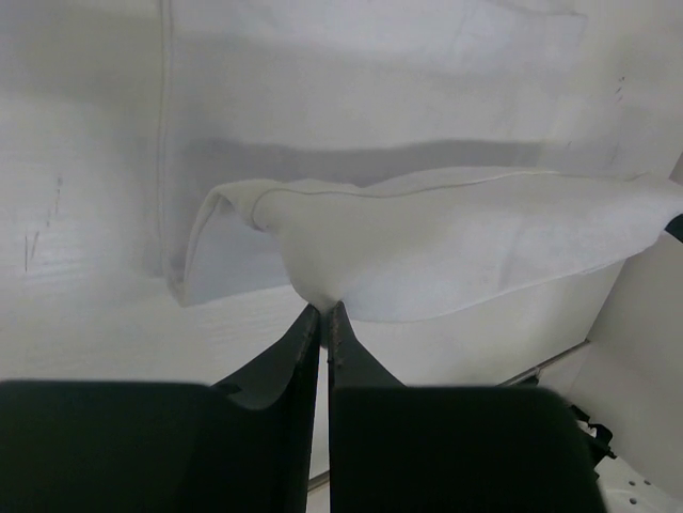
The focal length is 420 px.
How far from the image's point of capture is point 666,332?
0.682 meters

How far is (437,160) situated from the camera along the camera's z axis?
0.308 meters

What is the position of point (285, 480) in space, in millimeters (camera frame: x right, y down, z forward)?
(-9, 33, 63)

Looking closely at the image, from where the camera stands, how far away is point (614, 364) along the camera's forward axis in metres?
0.753

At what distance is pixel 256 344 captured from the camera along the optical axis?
0.287 m

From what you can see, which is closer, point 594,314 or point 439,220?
point 439,220

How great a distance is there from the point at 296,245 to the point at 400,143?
159 millimetres

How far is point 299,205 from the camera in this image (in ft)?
0.497

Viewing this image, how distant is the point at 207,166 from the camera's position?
0.211 metres

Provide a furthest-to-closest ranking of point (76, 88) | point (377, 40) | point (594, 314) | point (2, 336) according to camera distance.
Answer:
point (594, 314)
point (377, 40)
point (2, 336)
point (76, 88)

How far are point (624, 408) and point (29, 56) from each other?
0.931 meters

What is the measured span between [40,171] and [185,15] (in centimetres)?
8.9

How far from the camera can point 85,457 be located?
0.100 feet

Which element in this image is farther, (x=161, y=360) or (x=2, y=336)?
(x=161, y=360)

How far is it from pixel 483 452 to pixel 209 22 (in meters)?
0.204

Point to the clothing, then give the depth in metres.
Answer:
(448, 241), 0.182 metres

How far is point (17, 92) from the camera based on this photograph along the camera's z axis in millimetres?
156

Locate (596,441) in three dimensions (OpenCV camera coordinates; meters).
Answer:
(0.325, 0.231, 0.530)
